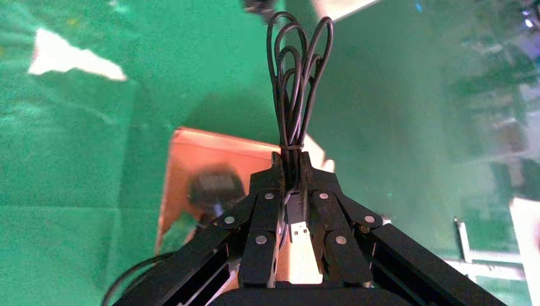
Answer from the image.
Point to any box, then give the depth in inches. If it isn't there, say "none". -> <191, 153>, 16 inches
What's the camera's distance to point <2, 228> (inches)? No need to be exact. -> 12 inches
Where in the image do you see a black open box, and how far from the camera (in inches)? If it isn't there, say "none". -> none
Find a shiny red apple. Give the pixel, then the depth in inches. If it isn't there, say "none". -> none
